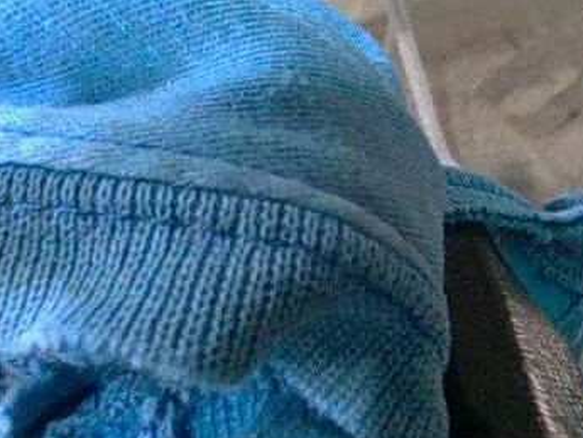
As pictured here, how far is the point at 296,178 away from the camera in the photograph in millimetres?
61

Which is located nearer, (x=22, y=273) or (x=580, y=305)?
(x=22, y=273)

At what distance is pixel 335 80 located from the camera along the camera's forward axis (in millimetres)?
69

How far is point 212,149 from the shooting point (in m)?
0.06

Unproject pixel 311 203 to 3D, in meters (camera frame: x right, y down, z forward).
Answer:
(0.002, -0.001, 0.057)

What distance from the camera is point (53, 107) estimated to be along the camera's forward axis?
0.07m

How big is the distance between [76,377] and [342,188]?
3.0 centimetres

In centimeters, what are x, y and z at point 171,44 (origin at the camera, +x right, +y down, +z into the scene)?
(-1.2, -1.8, 6.9)

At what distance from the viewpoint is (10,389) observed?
0.216ft

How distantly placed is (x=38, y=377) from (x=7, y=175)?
19 mm

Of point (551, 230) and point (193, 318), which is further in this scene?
point (551, 230)

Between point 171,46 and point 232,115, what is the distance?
0.037 feet

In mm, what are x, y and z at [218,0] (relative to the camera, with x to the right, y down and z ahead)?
(-7, -23, 69)

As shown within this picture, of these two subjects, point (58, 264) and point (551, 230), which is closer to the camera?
point (58, 264)

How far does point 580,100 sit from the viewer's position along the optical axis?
1197 mm

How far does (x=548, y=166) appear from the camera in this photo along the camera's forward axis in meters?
1.10

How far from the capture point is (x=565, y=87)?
1.23 m

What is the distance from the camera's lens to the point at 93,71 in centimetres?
6.7

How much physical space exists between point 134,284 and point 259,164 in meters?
0.01

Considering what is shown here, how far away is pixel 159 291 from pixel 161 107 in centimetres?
1.8
